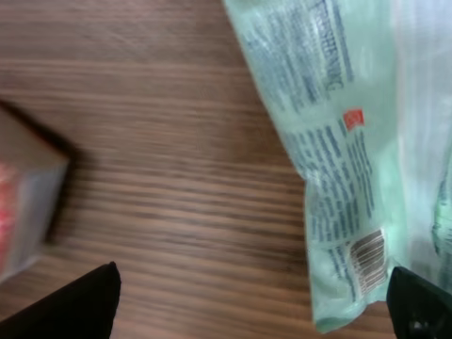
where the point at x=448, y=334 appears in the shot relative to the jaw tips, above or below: Below
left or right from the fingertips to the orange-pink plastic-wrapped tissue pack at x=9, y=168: Left
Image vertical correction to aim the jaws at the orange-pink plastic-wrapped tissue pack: Up
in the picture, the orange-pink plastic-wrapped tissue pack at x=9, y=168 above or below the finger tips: Above
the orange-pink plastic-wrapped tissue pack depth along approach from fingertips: 3.4 cm
